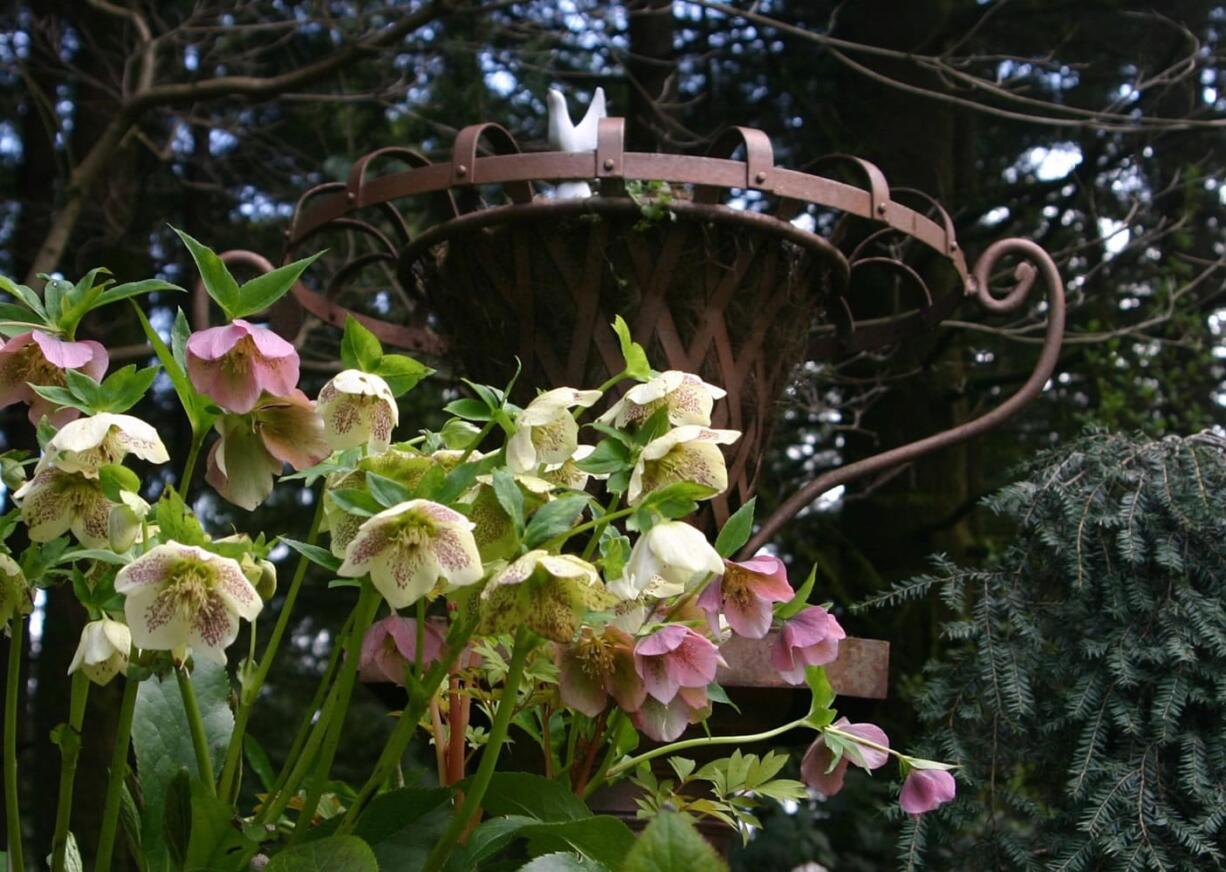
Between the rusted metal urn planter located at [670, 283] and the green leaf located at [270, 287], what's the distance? 447 mm
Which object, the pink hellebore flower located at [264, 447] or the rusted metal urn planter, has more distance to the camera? The rusted metal urn planter
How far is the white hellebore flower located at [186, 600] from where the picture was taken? 907 mm
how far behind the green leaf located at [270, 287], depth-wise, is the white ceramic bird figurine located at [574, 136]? 468 mm
